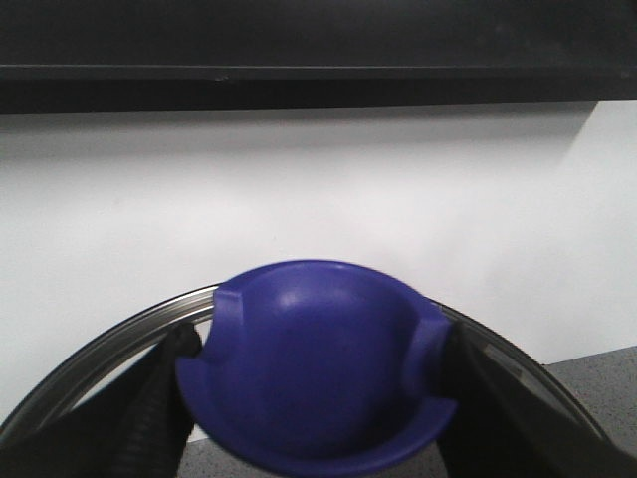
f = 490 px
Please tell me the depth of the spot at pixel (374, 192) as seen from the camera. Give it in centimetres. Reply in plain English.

It's about 37 cm away.

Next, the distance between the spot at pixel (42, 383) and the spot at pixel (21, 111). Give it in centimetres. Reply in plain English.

My estimate is 12 cm.

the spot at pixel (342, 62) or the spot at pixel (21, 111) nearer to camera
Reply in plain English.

It's the spot at pixel (21, 111).

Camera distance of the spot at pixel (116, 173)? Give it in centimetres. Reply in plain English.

30 cm or so.

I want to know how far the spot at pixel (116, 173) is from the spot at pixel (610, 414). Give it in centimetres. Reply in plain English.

I'd say 49 cm.

